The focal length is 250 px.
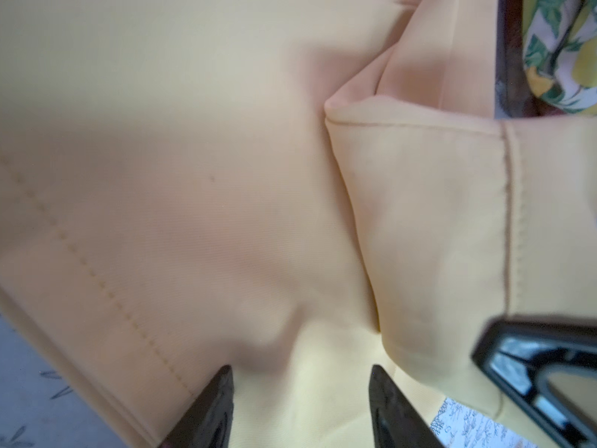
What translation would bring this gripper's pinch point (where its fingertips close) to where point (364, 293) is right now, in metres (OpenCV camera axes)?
(0.033, -0.022, 0.034)

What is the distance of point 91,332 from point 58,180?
4.0cm

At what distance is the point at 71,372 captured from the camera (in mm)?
71

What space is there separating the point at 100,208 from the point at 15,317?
33mm

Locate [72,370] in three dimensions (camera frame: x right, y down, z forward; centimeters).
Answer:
(-6.4, 3.9, 7.1)

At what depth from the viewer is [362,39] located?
0.115 m

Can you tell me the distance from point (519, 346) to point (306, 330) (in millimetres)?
73

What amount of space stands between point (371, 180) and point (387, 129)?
17 mm

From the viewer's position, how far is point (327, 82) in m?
0.107

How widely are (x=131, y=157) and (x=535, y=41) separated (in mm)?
230

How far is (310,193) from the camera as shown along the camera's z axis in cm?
10.7

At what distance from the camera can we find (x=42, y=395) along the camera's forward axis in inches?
2.73

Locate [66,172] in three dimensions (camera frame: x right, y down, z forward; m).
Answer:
(-0.062, -0.013, 0.068)

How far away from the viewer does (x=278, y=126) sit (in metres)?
0.098

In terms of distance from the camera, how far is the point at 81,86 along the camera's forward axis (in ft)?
0.230

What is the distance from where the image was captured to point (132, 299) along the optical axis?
7.6cm

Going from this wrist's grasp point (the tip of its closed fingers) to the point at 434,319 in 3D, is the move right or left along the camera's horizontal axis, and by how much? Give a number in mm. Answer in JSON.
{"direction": "right", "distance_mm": 43}

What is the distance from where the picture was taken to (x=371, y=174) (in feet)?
0.297

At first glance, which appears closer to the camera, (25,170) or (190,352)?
(25,170)

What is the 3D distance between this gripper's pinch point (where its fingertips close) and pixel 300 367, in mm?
18

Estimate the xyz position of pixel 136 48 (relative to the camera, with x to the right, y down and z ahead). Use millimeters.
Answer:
(-47, -47, 75)

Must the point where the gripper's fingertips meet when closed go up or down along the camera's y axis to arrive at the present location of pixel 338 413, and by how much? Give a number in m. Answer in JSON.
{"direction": "down", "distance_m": 0.036}

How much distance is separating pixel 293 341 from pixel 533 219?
0.297ft

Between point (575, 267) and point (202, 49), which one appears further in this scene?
point (202, 49)

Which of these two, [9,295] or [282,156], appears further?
[282,156]
